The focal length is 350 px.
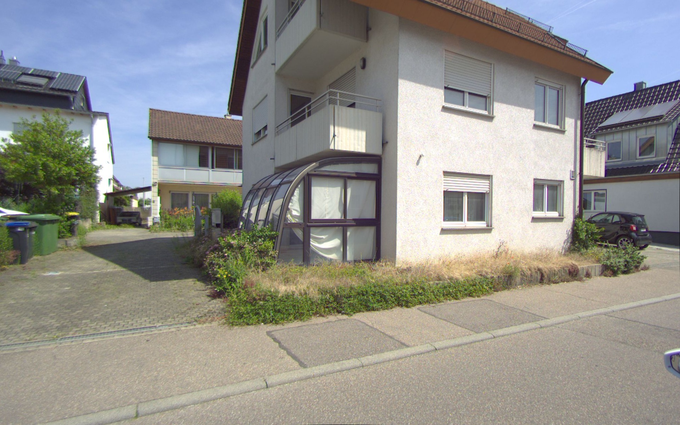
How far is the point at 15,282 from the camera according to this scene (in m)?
6.06

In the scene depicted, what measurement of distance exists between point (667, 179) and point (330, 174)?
20.9 m

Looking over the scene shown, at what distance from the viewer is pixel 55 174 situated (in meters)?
11.1

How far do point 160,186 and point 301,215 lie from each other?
20701 mm

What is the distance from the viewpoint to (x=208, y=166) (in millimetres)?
23863

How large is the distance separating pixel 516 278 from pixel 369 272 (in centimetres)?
345

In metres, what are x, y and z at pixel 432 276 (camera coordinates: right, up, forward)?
(1.69, -1.11, 6.56)

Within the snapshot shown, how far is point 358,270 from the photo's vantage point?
21.1ft

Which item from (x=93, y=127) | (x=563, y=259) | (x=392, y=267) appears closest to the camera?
(x=392, y=267)

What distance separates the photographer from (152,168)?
868 inches

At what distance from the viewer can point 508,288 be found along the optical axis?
7.07 meters

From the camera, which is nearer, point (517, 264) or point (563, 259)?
point (517, 264)

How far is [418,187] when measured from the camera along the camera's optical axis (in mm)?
7705

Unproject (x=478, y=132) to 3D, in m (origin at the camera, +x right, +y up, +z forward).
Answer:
(3.35, 1.96, 8.59)

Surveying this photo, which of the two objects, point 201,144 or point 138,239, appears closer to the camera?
point 138,239

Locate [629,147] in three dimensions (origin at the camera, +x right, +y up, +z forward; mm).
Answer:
(16872, 3835, 20508)

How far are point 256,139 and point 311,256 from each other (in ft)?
17.6

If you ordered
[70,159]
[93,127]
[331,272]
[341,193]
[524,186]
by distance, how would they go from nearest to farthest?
[331,272]
[341,193]
[524,186]
[70,159]
[93,127]

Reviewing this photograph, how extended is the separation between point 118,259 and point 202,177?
1614 cm

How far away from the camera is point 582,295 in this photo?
260 inches

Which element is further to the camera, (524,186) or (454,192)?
(524,186)

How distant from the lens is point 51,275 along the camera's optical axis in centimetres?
679

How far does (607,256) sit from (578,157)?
300cm
